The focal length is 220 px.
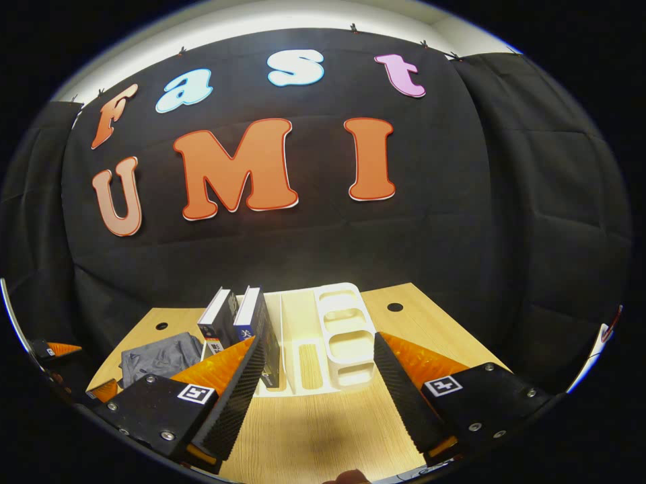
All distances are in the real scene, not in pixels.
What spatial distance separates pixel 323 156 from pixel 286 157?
0.340ft

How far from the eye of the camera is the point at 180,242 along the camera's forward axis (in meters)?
0.602

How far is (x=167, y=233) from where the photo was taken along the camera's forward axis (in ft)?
1.902

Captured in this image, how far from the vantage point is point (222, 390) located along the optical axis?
0.070 m

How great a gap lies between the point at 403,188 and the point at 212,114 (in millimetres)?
646

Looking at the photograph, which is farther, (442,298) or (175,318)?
(442,298)

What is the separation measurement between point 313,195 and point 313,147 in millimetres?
161

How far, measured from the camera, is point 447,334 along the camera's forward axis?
0.489m

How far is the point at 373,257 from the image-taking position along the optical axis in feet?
2.399

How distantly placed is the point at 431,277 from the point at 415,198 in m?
0.384

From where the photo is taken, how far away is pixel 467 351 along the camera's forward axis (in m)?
0.399

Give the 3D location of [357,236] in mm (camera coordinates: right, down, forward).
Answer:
(112, -21, 690)

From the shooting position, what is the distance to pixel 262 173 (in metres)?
0.555

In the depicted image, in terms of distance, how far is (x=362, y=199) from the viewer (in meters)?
0.643

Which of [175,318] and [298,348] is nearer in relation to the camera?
[298,348]

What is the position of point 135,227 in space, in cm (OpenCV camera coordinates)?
(-64.4, -6.3, 53.5)

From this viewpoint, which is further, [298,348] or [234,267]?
[234,267]
